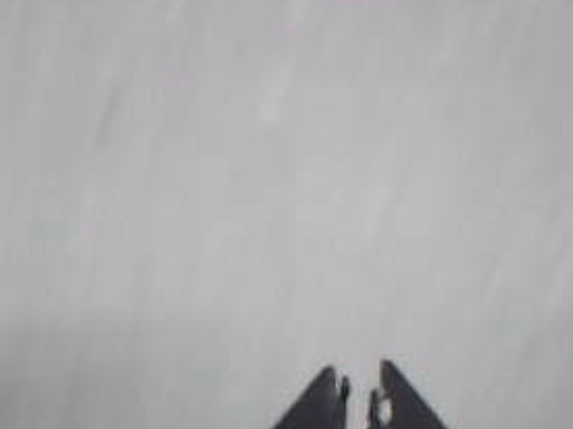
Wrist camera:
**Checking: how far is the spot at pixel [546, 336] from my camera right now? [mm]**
Around 381 mm.

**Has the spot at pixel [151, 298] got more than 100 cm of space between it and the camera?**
No.

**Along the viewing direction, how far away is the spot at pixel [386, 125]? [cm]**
Around 44.6 cm.

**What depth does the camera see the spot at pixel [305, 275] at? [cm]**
Around 39.6 cm.

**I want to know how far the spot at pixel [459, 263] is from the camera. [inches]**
Around 15.8 in.

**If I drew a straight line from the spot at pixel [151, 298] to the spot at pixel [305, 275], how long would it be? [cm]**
Around 6.3 cm.

